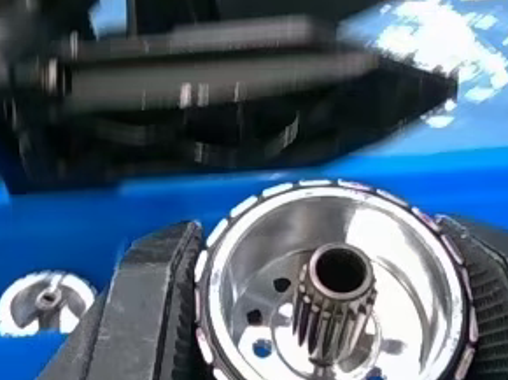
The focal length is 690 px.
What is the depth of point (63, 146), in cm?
13.5
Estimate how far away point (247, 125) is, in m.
0.13
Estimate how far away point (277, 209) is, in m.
0.09
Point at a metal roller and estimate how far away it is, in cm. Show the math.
Location: (338, 321)
Endpoints: (203, 355), (467, 298)
Size in the image = √((467 - 203)² + (355 - 298)²) = 270 px
True size ≈ 3.2 cm
Distance = focal length × true size / size in the image = 690 × 3.2 / 270 = 8.2 cm
